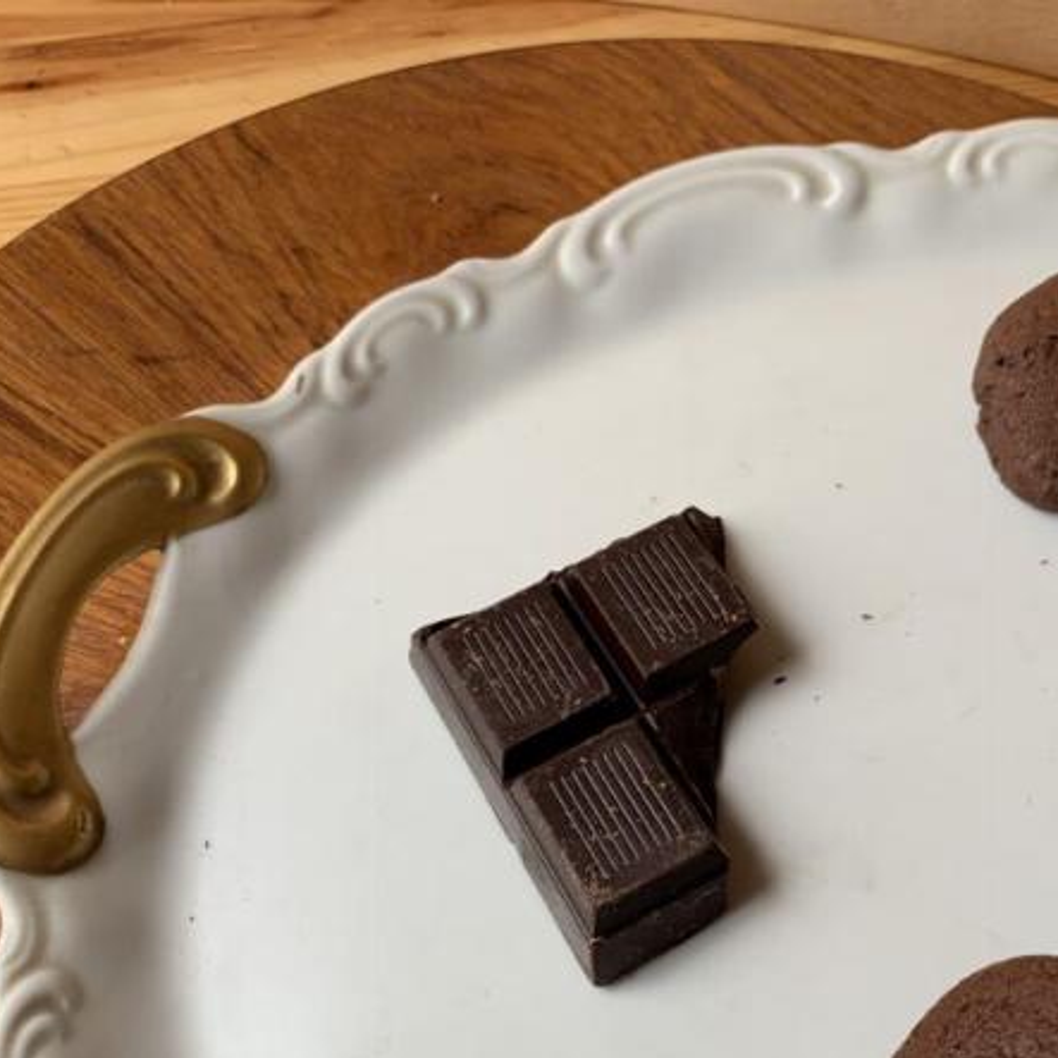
Could you estimate how far the curved brass handle at column 37, row 619 is from the camera (inches)? The camera is 14.9 in from the curved brass handle at column 37, row 619.
Please compute the straight-line distance between the curved brass handle at column 37, row 619 and the dark chocolate piece at column 603, row 734. [inches] It comes to 3.2 in.
Measure the width of the dark chocolate piece at column 603, row 734 from the image. [inches] It measures about 1.4 in.
Tell me how far into the scene the dark chocolate piece at column 603, row 734 sits, measured from the camera. [inches] I'd say 14.3 in.
